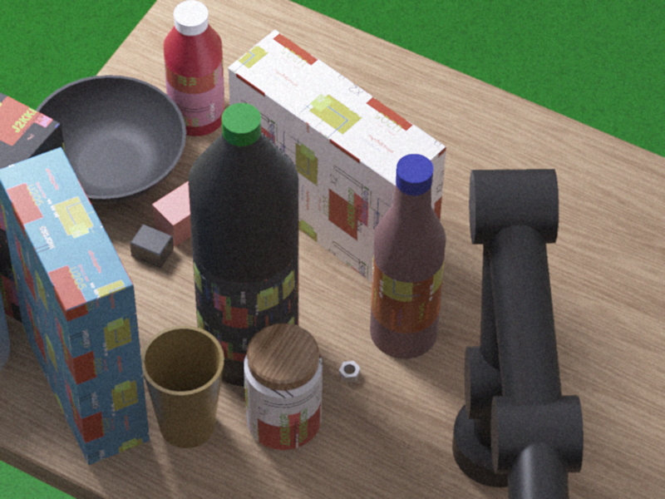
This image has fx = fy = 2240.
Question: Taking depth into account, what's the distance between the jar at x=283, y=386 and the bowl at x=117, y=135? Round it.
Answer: 0.4 metres

